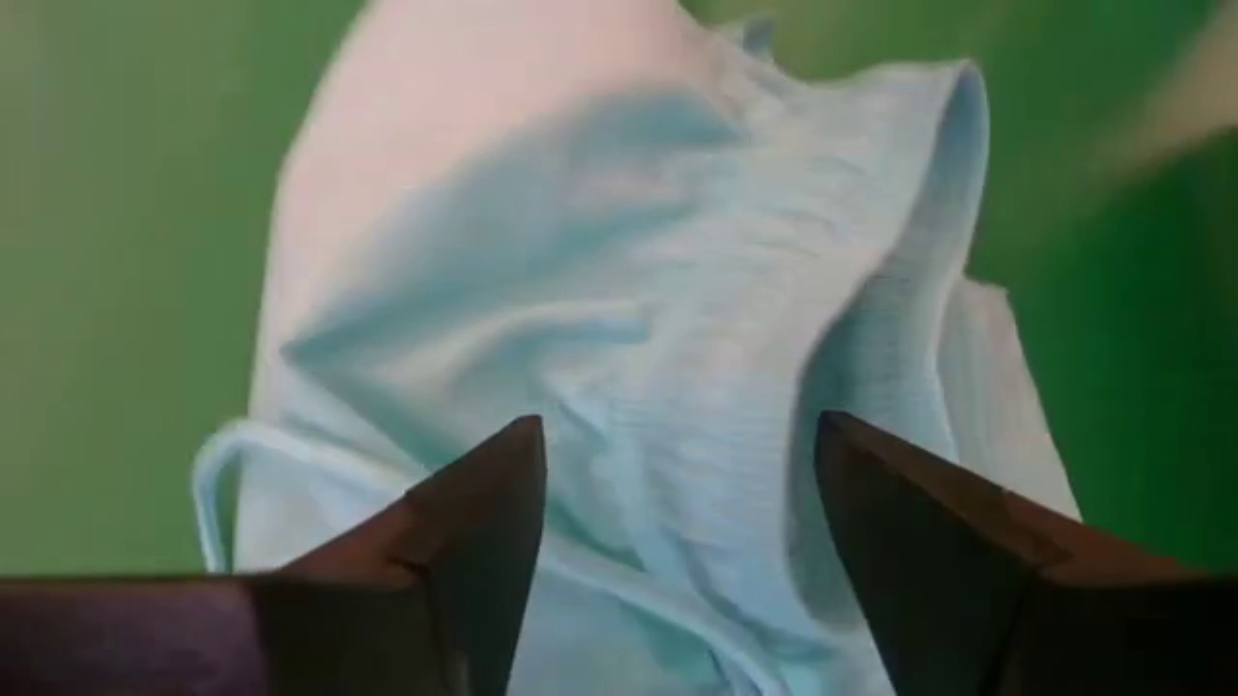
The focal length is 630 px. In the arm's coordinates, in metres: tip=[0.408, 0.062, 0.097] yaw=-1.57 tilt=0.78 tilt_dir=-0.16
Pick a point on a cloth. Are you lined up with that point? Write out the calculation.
Cloth: at (544, 258)
Spot straight below the gripper: (615, 515)
Error right in the image: about -0.023 m
Error up in the image: about 0.080 m
Image right, in the arm's axes = (cos(yaw), sin(yaw)) = (cos(-1.57), sin(-1.57)) = (0.001, -1.000)
Image up, in the arm's axes = (-sin(yaw), cos(yaw)) = (1.000, 0.001)
Move = error right * image right + error up * image up = -0.023 * (0.001, -1.000) + 0.080 * (1.000, 0.001) = (0.080, 0.023) m
Goal = tip + move = (0.408, 0.062) + (0.080, 0.023) = (0.488, 0.085) m
Length of the move = sqrt(0.080^2 + 0.023^2) = 0.083 m
Lined up (within 0.02 m)? 0.083 >= 0.02, so no
